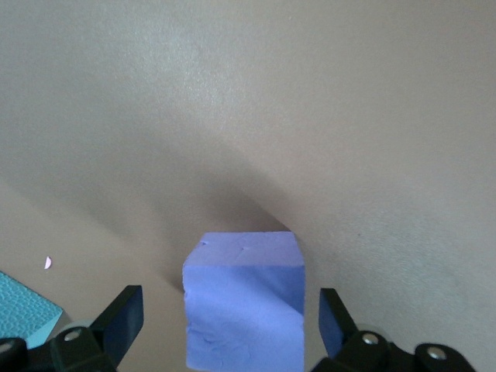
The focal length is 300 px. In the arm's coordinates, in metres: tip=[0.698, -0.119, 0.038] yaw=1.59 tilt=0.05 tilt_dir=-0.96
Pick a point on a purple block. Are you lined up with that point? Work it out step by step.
Purple block: at (244, 297)
Spot straight below the gripper: (231, 302)
Gap right in the picture ≈ 0.008 m
Gap up in the picture ≈ 0.012 m
Picture right, in the arm's axes = (cos(yaw), sin(yaw)) = (cos(1.59), sin(1.59)) = (-0.019, 1.000)
Picture up, in the arm's axes = (-sin(yaw), cos(yaw)) = (-1.000, -0.019)
Move = gap right * picture right + gap up * picture up = 0.008 * (-0.019, 1.000) + 0.012 * (-1.000, -0.019) = (-0.012, 0.008) m
Goal = tip + move = (0.698, -0.119) + (-0.012, 0.008) = (0.686, -0.111) m
Distance to move = sqrt((-0.012)^2 + 0.008^2) = 0.014 m
Lined up (within 0.02 m)? 0.014 < 0.02, so yes
